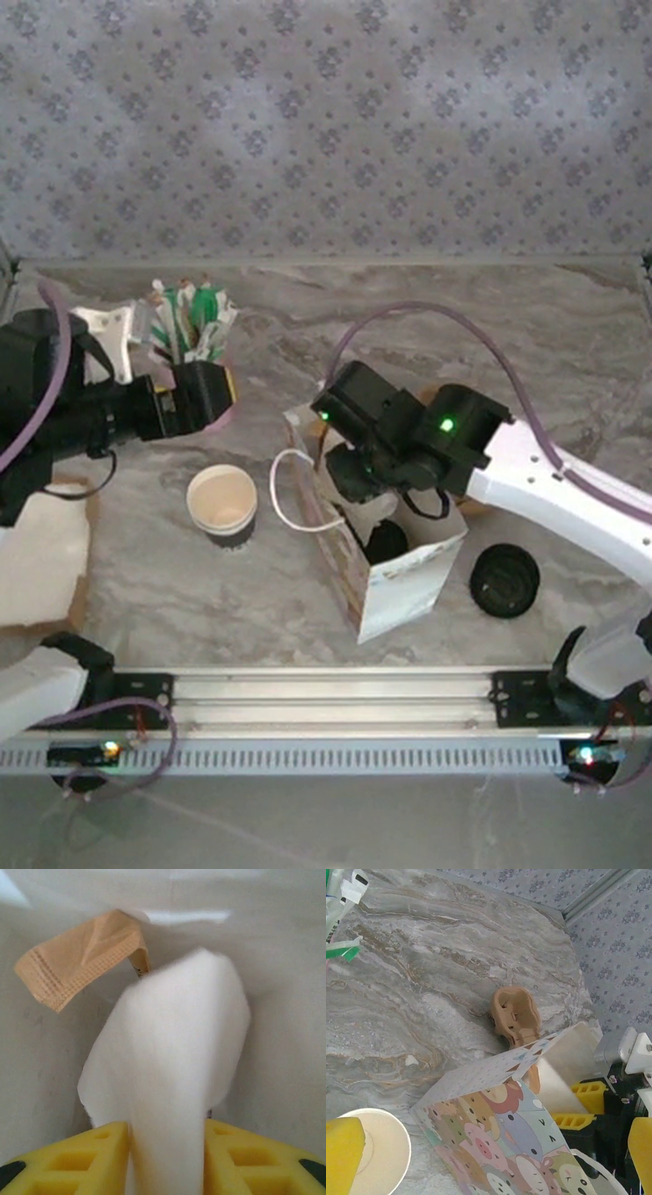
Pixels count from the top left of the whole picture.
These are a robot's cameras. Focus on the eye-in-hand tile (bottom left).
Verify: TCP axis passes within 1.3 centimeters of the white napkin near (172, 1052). No.
